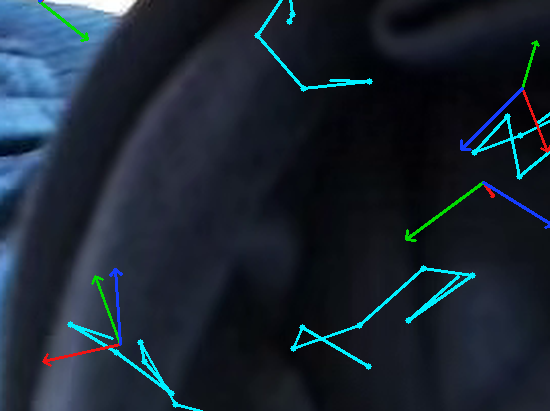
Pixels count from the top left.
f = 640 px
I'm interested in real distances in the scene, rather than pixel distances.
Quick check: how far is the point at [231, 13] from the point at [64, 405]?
The estimated distance from the point at [64, 405] to the point at [231, 13] is 0.037 m.
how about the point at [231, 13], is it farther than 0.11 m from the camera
no
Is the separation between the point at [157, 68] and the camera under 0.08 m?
yes
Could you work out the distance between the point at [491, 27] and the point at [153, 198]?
In the real scene, the point at [491, 27] and the point at [153, 198] are separated by 0.034 m, point to point.
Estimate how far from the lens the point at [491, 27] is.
Along the camera's viewing axis, the point at [491, 27] is 0.057 m out.
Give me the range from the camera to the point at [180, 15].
The image puts the point at [180, 15] at a depth of 0.060 m.
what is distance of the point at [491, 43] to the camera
The depth at the point at [491, 43] is 0.058 m.
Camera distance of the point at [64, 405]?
From the viewpoint of this photo, the point at [64, 405] is 0.052 m away.
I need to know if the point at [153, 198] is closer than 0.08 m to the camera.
yes
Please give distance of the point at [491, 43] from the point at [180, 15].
The point at [180, 15] lies at a distance from the point at [491, 43] of about 0.029 m.
